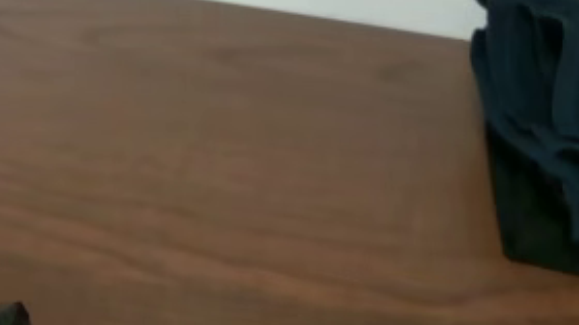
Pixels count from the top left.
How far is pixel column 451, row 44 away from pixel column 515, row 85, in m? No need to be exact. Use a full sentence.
Pixel column 515, row 85 lies at a distance from pixel column 451, row 44 of about 0.19 metres.

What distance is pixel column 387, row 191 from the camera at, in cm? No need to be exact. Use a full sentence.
In this image, the depth of pixel column 387, row 191 is roughly 41 centimetres.

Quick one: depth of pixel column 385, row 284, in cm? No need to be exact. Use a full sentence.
In this image, the depth of pixel column 385, row 284 is roughly 34 centimetres.

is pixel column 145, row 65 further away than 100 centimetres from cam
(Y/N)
N

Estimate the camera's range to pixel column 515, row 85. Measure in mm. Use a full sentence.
Pixel column 515, row 85 is at a depth of 410 millimetres.

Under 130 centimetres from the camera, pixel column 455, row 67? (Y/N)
Y

